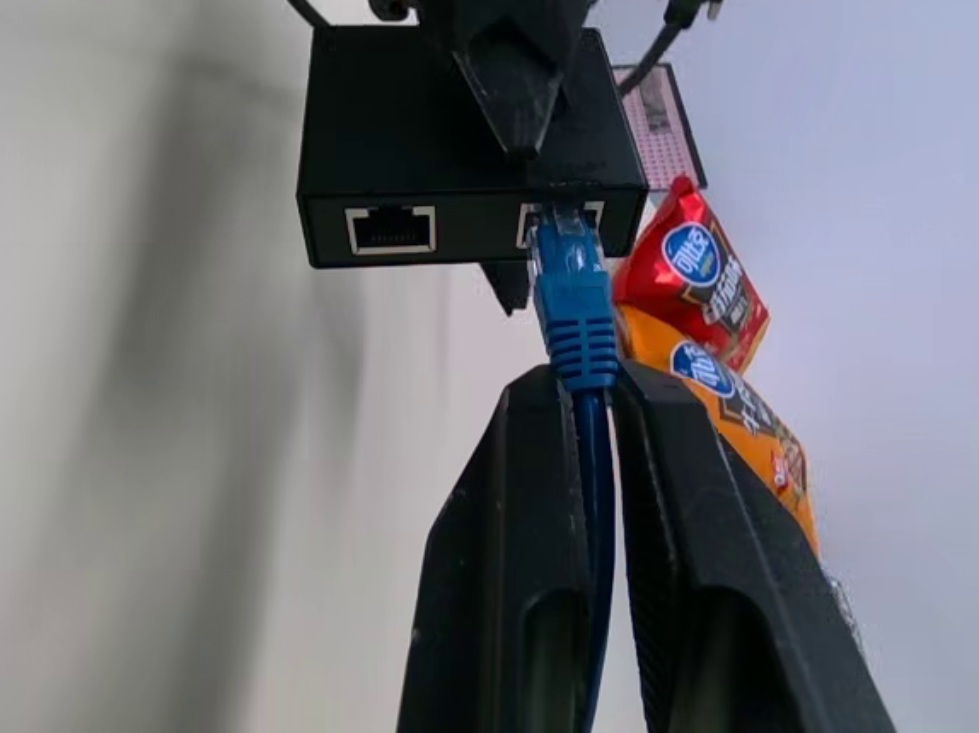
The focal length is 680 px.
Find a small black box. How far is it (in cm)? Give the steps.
Pixel: (408, 178)
Edge pixels: (302, 147), (635, 147)
Size in pixels = 635 - 302 = 333 px
Real size ≈ 5.9 cm
Depth = focal length · real size / size in pixels = 680 · 5.9 / 333 = 12.0 cm
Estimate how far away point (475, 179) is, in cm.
11.4
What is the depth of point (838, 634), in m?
0.061
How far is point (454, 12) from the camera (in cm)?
10.1
